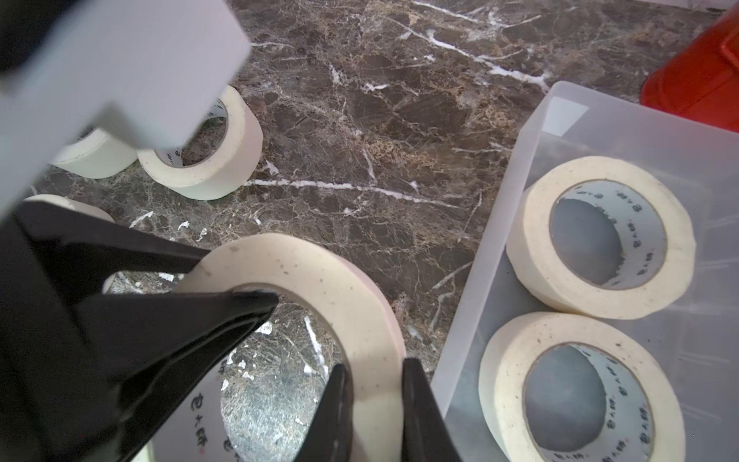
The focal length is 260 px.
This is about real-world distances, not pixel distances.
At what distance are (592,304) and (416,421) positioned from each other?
0.616ft

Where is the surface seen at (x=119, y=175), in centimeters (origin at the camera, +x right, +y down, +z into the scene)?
(-28.1, -6.0, 29.5)

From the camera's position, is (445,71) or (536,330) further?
(445,71)

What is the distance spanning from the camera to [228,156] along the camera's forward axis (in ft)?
0.806

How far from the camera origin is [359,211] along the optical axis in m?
0.258

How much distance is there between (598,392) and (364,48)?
381 millimetres

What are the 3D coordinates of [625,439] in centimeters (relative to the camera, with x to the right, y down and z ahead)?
(17.8, 13.3, 17.7)

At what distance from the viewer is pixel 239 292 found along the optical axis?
0.332 feet

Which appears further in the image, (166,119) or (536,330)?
(536,330)

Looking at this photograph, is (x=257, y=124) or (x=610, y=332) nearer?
(x=610, y=332)

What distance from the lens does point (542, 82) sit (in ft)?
0.887

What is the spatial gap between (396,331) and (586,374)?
0.704ft

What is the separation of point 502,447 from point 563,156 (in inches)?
9.31

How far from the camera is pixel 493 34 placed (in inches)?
11.39

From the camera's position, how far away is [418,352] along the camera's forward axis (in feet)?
0.733

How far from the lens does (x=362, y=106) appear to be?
28.4 cm

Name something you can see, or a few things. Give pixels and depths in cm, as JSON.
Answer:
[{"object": "storage box", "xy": [639, 131], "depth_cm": 21.1}]

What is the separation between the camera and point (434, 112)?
0.900 ft
